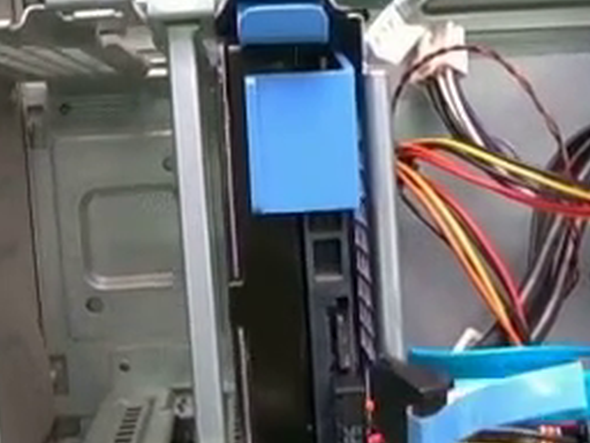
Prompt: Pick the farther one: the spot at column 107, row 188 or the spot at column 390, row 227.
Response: spot at column 107, row 188

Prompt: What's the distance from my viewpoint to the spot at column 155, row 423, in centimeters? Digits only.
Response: 29.0

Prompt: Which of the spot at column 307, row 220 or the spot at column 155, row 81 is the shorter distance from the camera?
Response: spot at column 307, row 220

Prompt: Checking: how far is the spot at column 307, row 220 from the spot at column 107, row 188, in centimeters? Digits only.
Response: 16.2

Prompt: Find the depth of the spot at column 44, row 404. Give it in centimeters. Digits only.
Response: 30.3

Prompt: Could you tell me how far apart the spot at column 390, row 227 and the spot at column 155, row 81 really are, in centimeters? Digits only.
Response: 16.0

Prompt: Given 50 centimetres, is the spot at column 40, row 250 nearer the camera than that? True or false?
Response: True.

